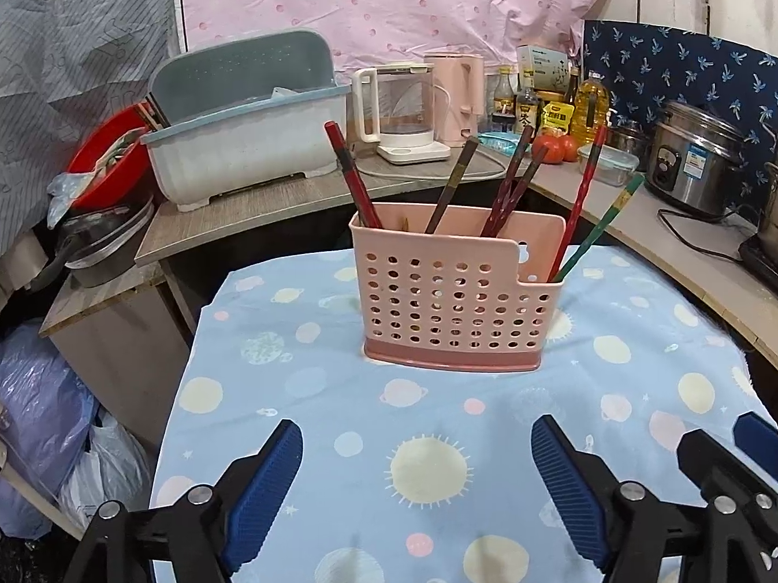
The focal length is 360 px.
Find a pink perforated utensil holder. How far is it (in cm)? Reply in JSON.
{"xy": [457, 296], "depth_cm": 30.3}
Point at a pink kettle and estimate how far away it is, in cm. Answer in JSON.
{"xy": [460, 94], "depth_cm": 70.8}
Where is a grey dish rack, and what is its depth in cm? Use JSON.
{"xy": [246, 129], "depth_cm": 50.0}
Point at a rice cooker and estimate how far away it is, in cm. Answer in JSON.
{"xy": [697, 163], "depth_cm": 55.1}
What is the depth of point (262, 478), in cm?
7.8
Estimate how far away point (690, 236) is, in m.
0.548
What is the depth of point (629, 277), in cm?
49.0
